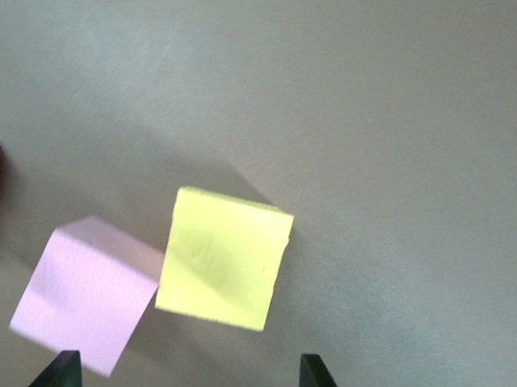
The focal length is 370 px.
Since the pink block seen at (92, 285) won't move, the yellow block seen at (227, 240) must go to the left in the image to meet it.
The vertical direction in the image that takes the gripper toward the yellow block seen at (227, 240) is up.
